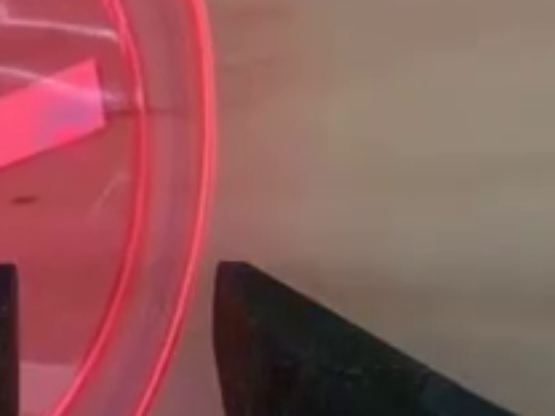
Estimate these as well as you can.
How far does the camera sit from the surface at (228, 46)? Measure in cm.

13.7

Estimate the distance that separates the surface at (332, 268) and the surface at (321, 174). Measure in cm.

1.3

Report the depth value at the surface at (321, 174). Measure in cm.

12.8

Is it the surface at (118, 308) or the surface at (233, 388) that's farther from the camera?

surface at (118, 308)

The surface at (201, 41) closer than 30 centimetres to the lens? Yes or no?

yes

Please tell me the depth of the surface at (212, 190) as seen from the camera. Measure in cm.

13.3

